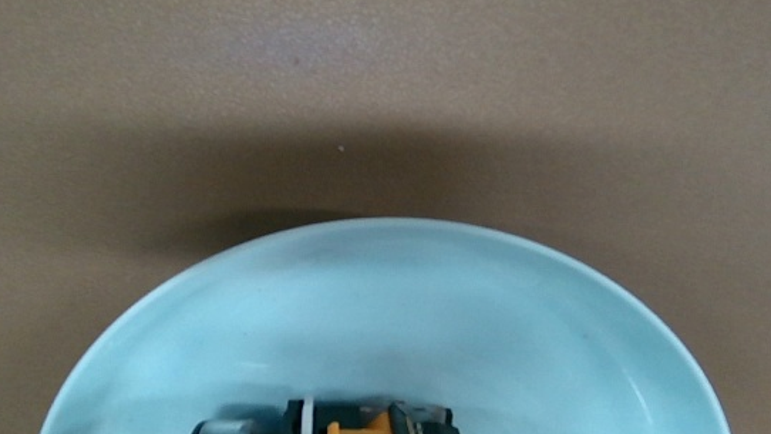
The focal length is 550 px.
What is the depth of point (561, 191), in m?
0.135
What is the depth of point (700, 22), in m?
0.124
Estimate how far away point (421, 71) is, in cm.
12.6
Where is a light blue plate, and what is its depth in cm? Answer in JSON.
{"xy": [589, 417], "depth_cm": 15.0}
